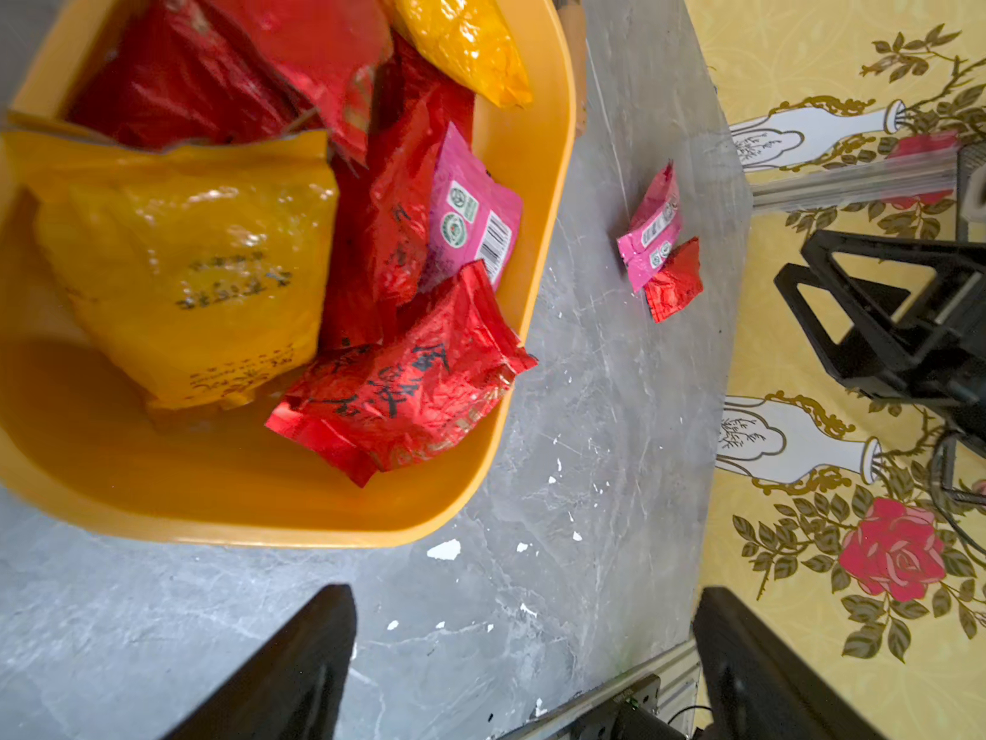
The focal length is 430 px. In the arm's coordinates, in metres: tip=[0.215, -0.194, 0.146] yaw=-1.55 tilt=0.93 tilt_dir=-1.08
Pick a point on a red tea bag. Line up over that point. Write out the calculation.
Red tea bag: at (673, 287)
Spot straight below the gripper: (326, 504)
Gap right in the picture ≈ 0.386 m
Gap up in the picture ≈ 0.097 m
Picture right, in the arm's axes = (cos(yaw), sin(yaw)) = (cos(-1.55), sin(-1.55)) = (0.021, -1.000)
Picture up, in the arm's axes = (-sin(yaw), cos(yaw)) = (1.000, 0.021)
Move = gap right * picture right + gap up * picture up = 0.386 * (0.021, -1.000) + 0.097 * (1.000, 0.021) = (0.105, -0.384) m
Target = tip + move = (0.215, -0.194) + (0.105, -0.384) = (0.320, -0.578) m
Distance to move = sqrt(0.105^2 + (-0.384)^2) = 0.398 m
Lined up before moving (within 0.02 m)? 0.398 >= 0.02, so no
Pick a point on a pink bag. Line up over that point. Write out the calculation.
Pink bag: at (648, 242)
Spot straight below the gripper: (326, 504)
Gap right in the picture ≈ 0.314 m
Gap up in the picture ≈ 0.131 m
Picture right, in the arm's axes = (cos(yaw), sin(yaw)) = (cos(-1.55), sin(-1.55)) = (0.021, -1.000)
Picture up, in the arm's axes = (-sin(yaw), cos(yaw)) = (1.000, 0.021)
Move = gap right * picture right + gap up * picture up = 0.314 * (0.021, -1.000) + 0.131 * (1.000, 0.021) = (0.138, -0.311) m
Target = tip + move = (0.215, -0.194) + (0.138, -0.311) = (0.353, -0.505) m
Distance to move = sqrt(0.138^2 + (-0.311)^2) = 0.340 m
Lined up before moving (within 0.02 m)? 0.340 >= 0.02, so no
